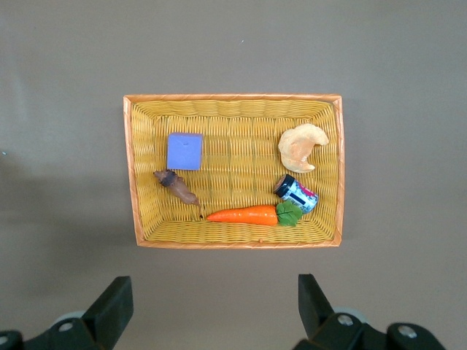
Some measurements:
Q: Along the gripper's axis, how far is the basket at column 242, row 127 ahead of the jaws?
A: I'd say 41.0 cm.
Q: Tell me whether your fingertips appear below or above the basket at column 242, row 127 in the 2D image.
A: The fingertips appear below the basket at column 242, row 127 in the 2D image.
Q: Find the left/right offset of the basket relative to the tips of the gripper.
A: That's 2.9 cm to the right.
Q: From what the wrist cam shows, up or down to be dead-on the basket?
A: Up, as the camera sees it.
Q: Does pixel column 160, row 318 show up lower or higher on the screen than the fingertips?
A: In the shot, pixel column 160, row 318 appears lower than the fingertips.
